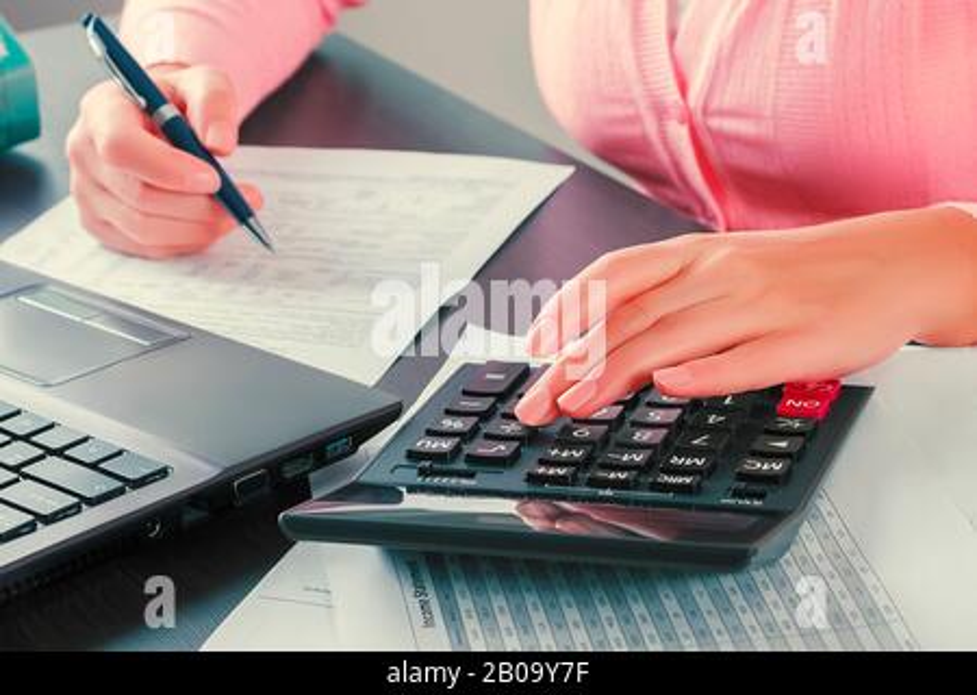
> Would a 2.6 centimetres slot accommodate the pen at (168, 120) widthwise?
yes
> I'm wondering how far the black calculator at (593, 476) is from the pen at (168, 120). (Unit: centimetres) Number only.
34.7
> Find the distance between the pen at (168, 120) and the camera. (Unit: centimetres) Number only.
104.6
